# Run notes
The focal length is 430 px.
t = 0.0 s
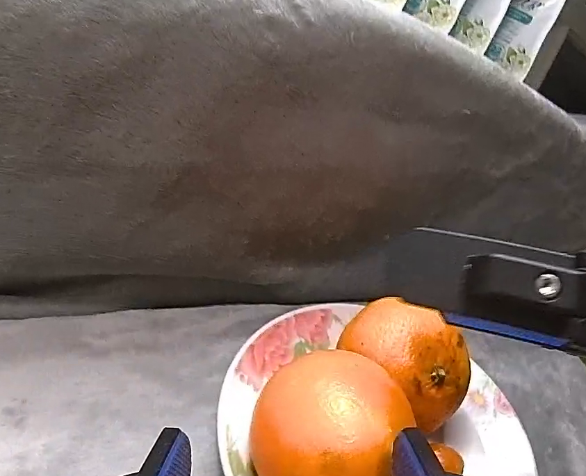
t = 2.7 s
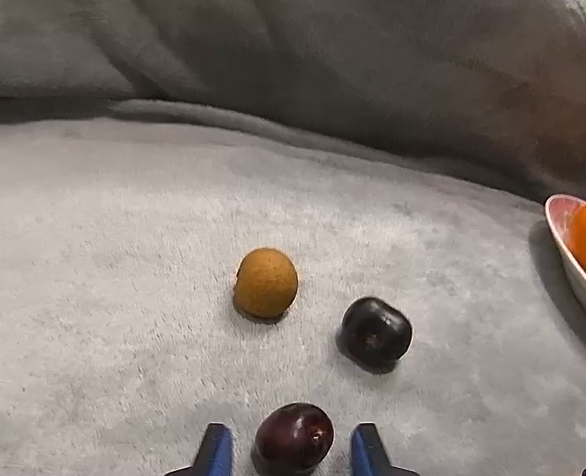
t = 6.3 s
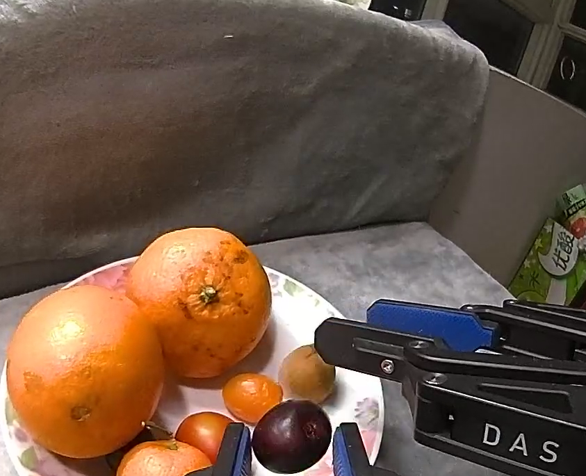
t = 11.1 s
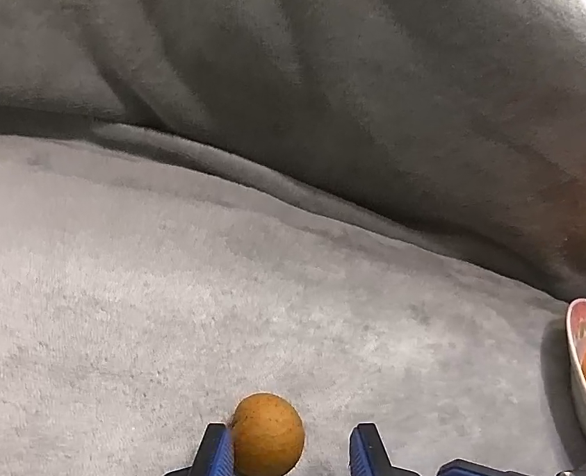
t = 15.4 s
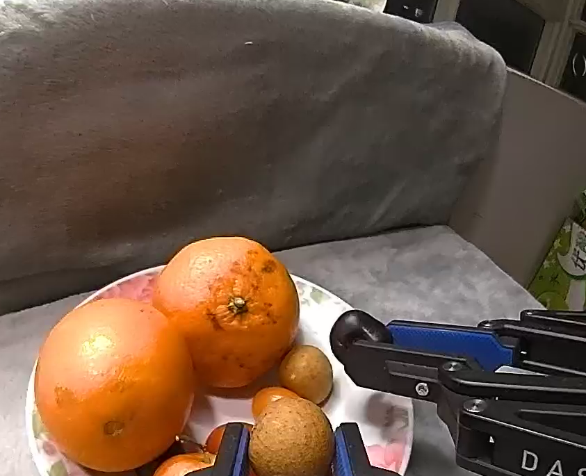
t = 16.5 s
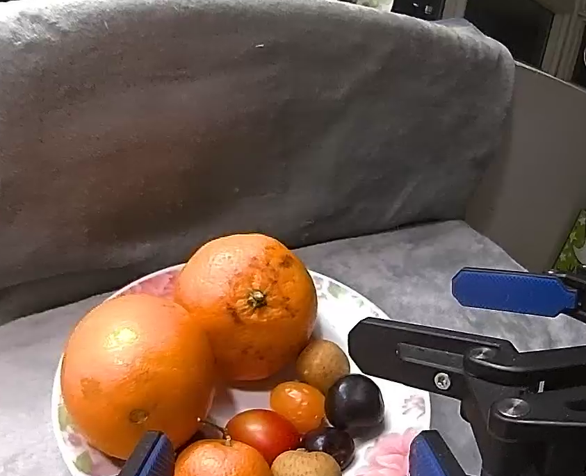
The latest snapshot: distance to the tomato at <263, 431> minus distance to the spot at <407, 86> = -6.0 in.
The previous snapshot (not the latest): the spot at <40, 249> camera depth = 8.7 in.
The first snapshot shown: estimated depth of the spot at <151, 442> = 6.6 in.
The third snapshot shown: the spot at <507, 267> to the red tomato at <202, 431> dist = 25.3 in.
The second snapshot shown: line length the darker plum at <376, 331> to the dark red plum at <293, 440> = 2.2 in.
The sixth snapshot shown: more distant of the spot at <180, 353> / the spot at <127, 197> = The spot at <127, 197>.
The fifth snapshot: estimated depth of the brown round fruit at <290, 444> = 3.9 in.
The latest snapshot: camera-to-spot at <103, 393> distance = 4.9 in.
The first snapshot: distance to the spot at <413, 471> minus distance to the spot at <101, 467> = -2.4 in.
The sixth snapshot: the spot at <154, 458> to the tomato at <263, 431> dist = 3.0 in.
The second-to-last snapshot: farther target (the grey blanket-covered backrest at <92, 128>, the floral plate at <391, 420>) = The grey blanket-covered backrest.
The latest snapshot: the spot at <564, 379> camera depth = 2.9 in.
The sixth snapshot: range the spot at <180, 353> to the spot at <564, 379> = 4.7 in.
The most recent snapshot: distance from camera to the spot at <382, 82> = 11.9 in.
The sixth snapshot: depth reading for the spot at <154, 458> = 3.6 in.
